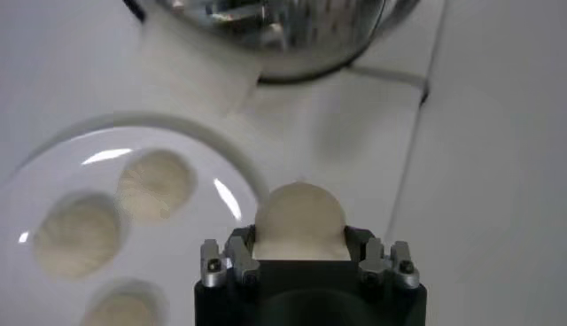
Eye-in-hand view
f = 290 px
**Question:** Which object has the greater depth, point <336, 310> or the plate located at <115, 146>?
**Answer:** The plate located at <115, 146>, I'd say.

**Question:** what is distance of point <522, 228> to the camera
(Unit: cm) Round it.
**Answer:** Roughly 54 cm from the viewpoint.

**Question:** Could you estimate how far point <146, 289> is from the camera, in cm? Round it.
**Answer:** Roughly 36 cm from the viewpoint.

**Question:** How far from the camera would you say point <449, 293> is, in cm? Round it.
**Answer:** Depth: 49 cm.

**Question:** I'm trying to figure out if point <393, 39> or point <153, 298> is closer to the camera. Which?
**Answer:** Pretty sure it's point <153, 298>.

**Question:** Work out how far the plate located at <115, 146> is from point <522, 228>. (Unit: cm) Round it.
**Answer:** Around 68 cm, point to point.

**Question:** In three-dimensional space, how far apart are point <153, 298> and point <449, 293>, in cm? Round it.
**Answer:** Approximately 46 cm.

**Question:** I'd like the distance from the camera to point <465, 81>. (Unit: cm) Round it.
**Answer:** Close to 52 cm.

